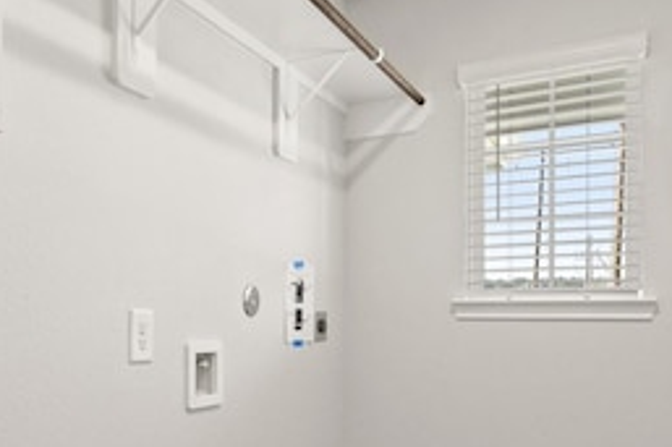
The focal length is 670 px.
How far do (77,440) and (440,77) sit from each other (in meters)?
2.03

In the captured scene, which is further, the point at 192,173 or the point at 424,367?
the point at 424,367

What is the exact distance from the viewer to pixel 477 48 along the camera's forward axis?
109 inches

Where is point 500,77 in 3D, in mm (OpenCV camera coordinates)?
(585, -525, 2726)

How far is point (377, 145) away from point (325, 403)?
1.09m

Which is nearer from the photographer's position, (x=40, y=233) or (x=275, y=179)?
(x=40, y=233)

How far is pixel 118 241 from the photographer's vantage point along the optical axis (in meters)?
1.55

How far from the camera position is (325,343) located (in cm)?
266

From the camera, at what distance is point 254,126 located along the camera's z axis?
223cm

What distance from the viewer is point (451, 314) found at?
270cm

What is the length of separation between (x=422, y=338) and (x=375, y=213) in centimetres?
55

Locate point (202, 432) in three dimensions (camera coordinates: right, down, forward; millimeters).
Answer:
(-384, 596, 1809)

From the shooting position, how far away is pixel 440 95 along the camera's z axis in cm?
282

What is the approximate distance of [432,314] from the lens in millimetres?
2722

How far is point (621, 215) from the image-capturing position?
8.37ft

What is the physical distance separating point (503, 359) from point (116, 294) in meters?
1.60

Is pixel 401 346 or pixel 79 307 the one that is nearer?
pixel 79 307

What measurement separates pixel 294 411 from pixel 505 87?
57.3 inches

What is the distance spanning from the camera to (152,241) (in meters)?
1.67

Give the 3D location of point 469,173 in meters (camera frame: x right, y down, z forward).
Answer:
(0.49, -0.17, 2.74)

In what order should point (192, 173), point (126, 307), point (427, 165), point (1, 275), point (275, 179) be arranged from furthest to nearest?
point (427, 165)
point (275, 179)
point (192, 173)
point (126, 307)
point (1, 275)

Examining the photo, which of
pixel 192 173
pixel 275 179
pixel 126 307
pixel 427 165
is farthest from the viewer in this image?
pixel 427 165

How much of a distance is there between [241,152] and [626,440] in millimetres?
1651
